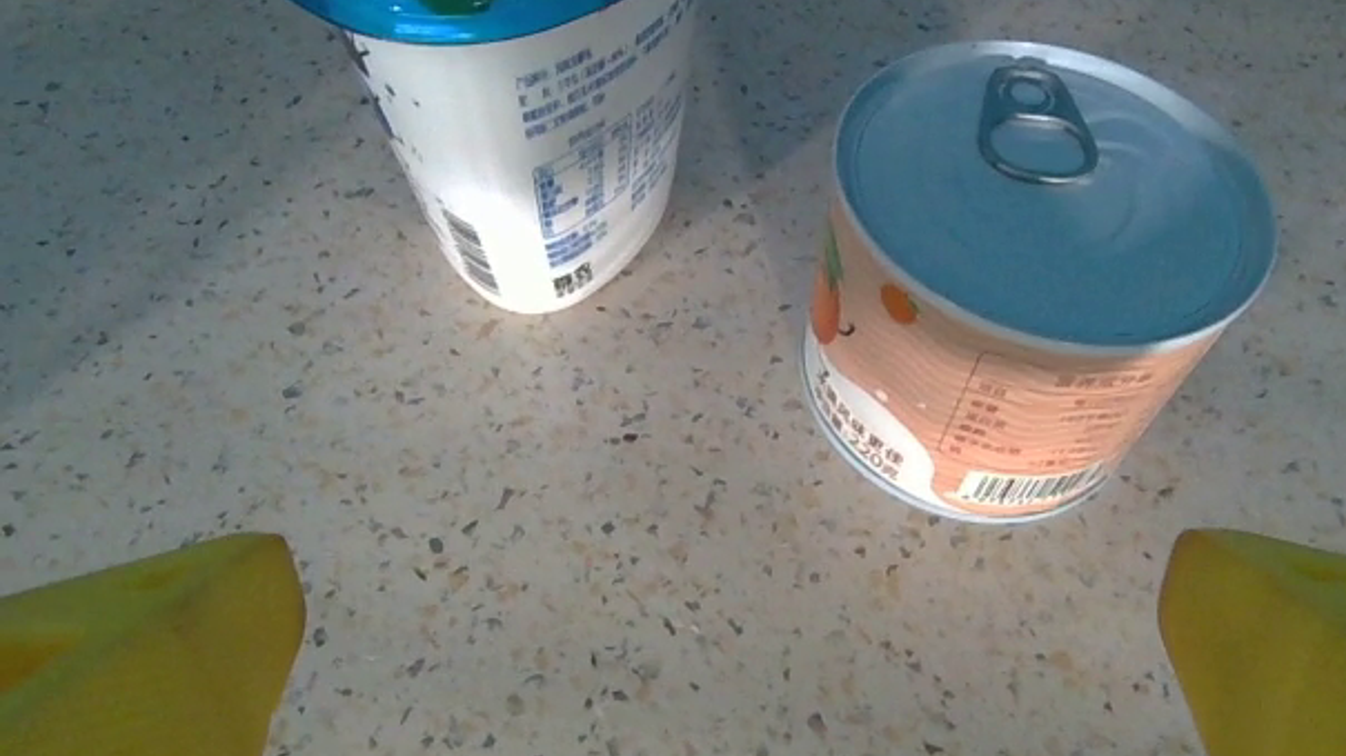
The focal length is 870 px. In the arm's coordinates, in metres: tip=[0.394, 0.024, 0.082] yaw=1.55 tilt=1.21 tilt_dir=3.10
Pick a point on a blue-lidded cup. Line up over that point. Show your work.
Blue-lidded cup: at (526, 45)
Spot straight below the gripper: (706, 754)
Offset right in the image ≈ -0.032 m
Offset up in the image ≈ 0.077 m
Image right, in the arm's axes = (cos(yaw), sin(yaw)) = (cos(1.55), sin(1.55)) = (0.021, 1.000)
Image up, in the arm's axes = (-sin(yaw), cos(yaw)) = (-1.000, 0.021)
Move = offset right × image right + offset up × image up = -0.032 × (0.021, 1.000) + 0.077 × (-1.000, 0.021) = (-0.078, -0.030) m
Goal = tip + move = (0.394, 0.024) + (-0.078, -0.030) = (0.316, -0.006) m
Length of the move = √((-0.078)² + (-0.030)²) = 0.084 m
Lined up to begin with (within 0.02 m)? 0.084 ≥ 0.02, so no
